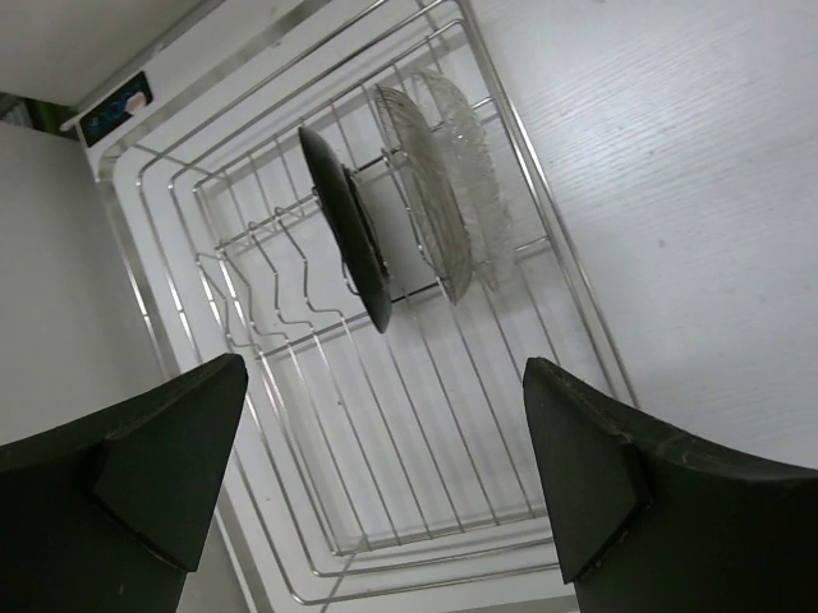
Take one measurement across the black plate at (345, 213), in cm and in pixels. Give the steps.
Real size ≈ 13.0 cm
Opposite edges: (311, 130), (389, 319)
Apparent size = √((389 − 311)² + (319 − 130)²) = 204 px
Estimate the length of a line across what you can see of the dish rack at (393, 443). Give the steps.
Real size ≈ 47.6 cm
Opposite edges: (268, 70), (487, 578)
Apparent size = √((487 − 268)² + (578 − 70)²) = 553 px
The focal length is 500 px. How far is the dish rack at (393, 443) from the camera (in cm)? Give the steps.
Depth = focal length × real size / apparent size = 500 × 47.6 / 553 = 43.0 cm
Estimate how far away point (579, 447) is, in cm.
10.1
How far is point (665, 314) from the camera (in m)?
0.351
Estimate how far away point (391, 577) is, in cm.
45.9
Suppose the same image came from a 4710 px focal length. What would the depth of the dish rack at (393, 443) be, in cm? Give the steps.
Depth = focal length × real size / apparent size = 4710 × 47.6 / 553 = 405.4 cm
